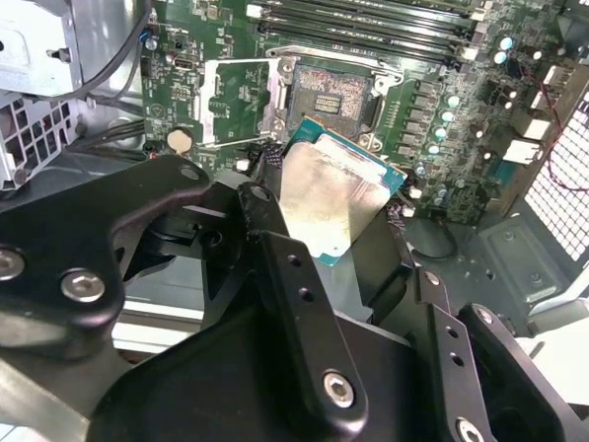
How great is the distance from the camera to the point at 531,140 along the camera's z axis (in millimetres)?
287

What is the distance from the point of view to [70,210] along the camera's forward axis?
0.250ft

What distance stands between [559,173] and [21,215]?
30.9 centimetres

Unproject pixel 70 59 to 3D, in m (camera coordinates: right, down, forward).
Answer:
(-0.124, -0.089, 0.215)

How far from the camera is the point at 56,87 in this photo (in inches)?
8.66

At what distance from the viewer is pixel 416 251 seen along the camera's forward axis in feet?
1.06

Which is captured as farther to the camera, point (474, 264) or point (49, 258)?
point (474, 264)

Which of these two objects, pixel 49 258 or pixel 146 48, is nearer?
pixel 49 258

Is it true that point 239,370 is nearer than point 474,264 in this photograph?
Yes

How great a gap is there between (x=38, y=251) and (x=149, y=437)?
0.04 metres

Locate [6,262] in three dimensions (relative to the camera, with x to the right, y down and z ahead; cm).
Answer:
(-4.5, 0.7, 6.1)

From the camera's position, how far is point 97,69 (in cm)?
30.7

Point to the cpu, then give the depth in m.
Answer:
(330,196), 0.141 m

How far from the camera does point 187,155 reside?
0.33m

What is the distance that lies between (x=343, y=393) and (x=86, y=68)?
332 mm

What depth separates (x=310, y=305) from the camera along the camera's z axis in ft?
0.25

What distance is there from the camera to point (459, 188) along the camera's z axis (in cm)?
34.2

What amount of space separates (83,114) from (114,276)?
0.32 m
